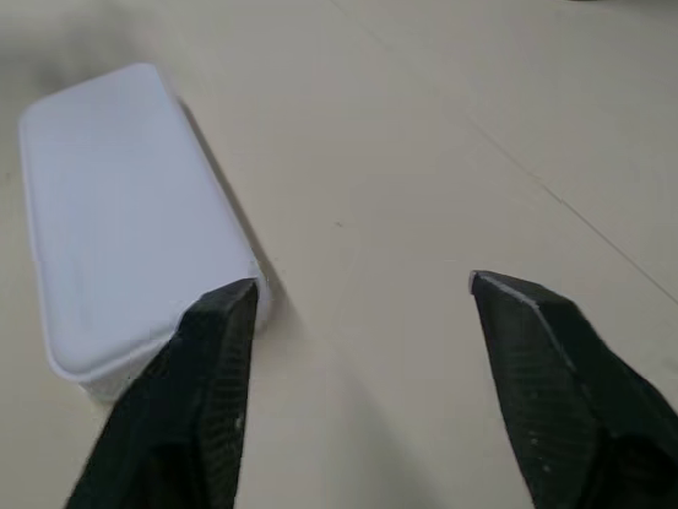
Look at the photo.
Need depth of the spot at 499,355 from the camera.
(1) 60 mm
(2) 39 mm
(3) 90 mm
3
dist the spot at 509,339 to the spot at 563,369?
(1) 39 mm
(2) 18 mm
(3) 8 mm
2
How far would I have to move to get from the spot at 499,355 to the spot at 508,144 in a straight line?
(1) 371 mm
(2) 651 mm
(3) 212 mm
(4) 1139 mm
3
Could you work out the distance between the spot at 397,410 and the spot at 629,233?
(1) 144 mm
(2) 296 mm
1
